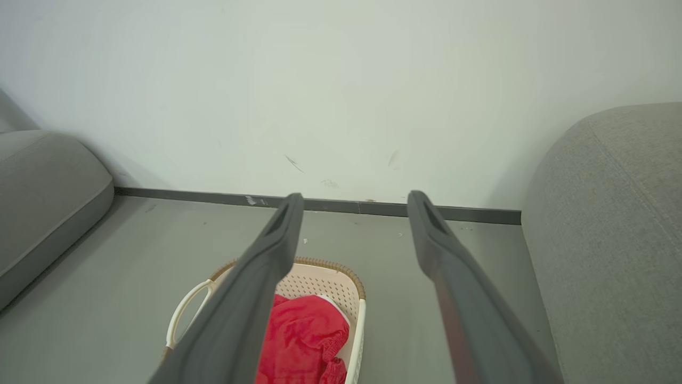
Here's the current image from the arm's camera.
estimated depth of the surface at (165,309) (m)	0.613
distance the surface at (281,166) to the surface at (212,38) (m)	0.317
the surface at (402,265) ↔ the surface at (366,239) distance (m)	0.113
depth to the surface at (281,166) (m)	0.700
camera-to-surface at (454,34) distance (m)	0.394
